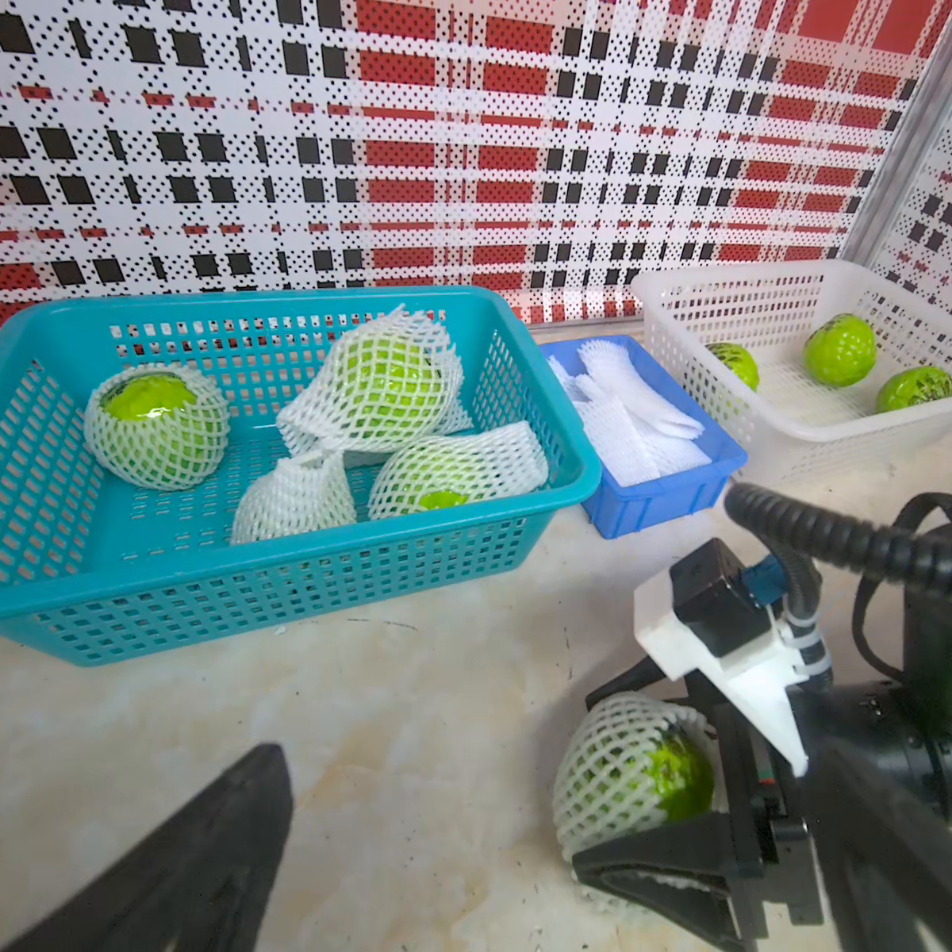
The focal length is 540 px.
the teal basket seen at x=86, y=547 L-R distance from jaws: 302 millimetres left.
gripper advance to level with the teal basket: 229 millimetres.
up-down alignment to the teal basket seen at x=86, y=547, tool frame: 112 millimetres down.
